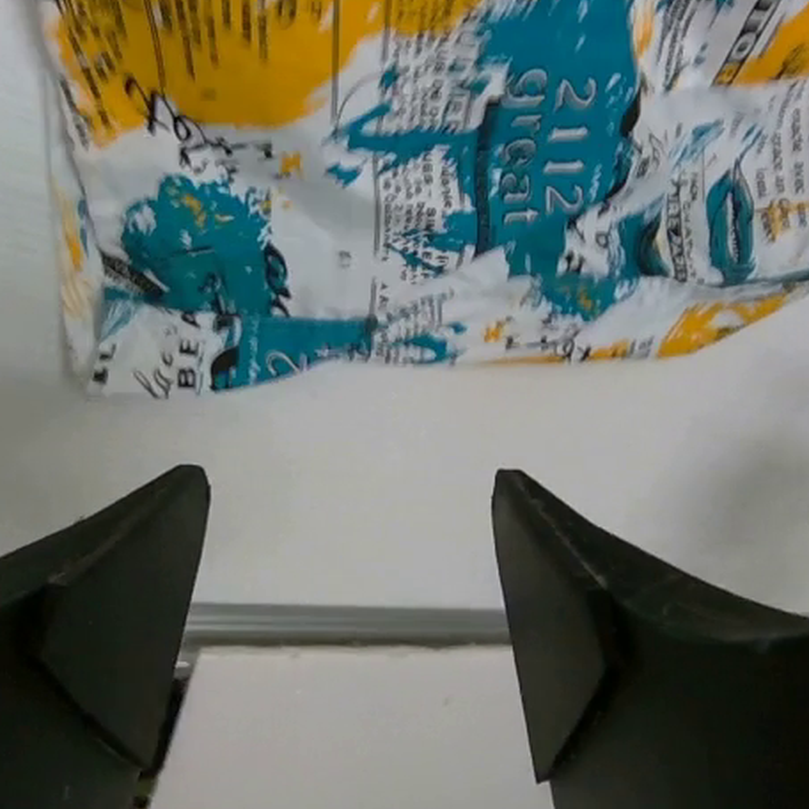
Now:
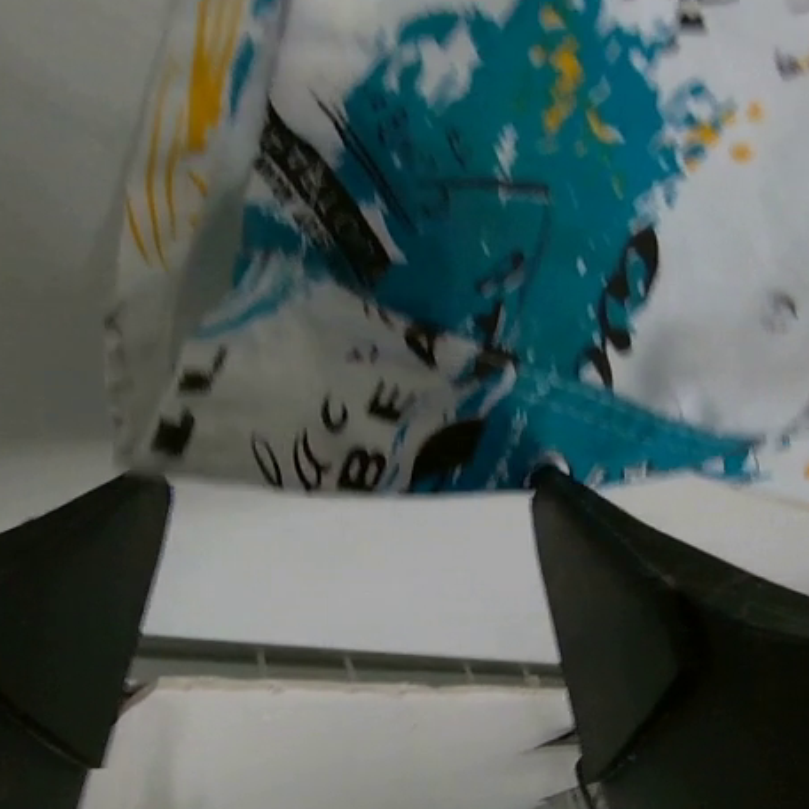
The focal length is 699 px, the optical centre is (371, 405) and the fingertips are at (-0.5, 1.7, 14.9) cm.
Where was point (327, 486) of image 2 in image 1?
[173, 388]
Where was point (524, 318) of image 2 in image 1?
[232, 296]
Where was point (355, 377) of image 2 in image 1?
[170, 340]
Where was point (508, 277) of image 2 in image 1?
[214, 283]
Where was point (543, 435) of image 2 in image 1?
[267, 344]
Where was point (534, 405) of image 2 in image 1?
[257, 332]
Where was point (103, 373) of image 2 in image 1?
[72, 367]
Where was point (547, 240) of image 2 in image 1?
[222, 264]
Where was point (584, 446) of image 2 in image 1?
[289, 344]
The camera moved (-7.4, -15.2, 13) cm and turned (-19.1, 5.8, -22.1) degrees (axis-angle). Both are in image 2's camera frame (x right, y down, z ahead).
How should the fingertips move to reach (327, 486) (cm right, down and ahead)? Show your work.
In image 1: (173, 388)
Lens distortion: small
Without the rotation = (173, 388) rotated by (19.1, -5.8, 22.1) degrees = (146, 44)
Parallax in y = 44 - 486 = -442 px
Pixels from centre = 44 - 405 = -361 px
Depth = (focal length * move down - pixels from centre * move ahead) / parallax = (699 * (-15.2) - (-361) * 13) / (-442) = (-10624.8 - (-4693)) / (-442) = -5931.8 / (-442) = 13.4 cm
Right of the camera = (x - centre x) * depth / focal length = (327 - 371) * 13.4 / 699 = -0.8 cm
Down from the camera = (y - centre y) * depth / focal length = (486 - 405) * 13.4 / 699 = 1.6 cm
From the fingertips = (right, down, depth) - fingertips = (-0.8, 1.6, 13.4) - (-0.5, 1.7, 14.9) = (-0.3, -0.1, -1.5) cm
Between the fingers? maybe
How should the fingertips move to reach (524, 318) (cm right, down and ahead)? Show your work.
In image 1: (232, 296)
Lens distortion: small
Without the rotation = (232, 296) rotated by (19.1, -5.8, 22.1) degrees = (244, -36)
Parallax in y = -36 - 318 = -354 px
Pixels from centre = -36 - 405 = -441 px
Depth = (focal length * move down - pixels from centre * move ahead) / parallax = (699 * (-15.2) - (-441) * 13) / (-354) = (-10624.8 - (-5733)) / (-354) = -4891.8 / (-354) = 13.8 cm
Right of the camera = (x - centre x) * depth / focal length = (524 - 371) * 13.8 / 699 = 3.0 cm
Down from the camera = (y - centre y) * depth / focal length = (318 - 405) * 13.8 / 699 = -1.7 cm
From the fingertips = (right, down, depth) - fingertips = (3.0, -1.7, 13.8) - (-0.5, 1.7, 14.9) = (3.5, -3.4, -1.1) cm
Between the fingers? no
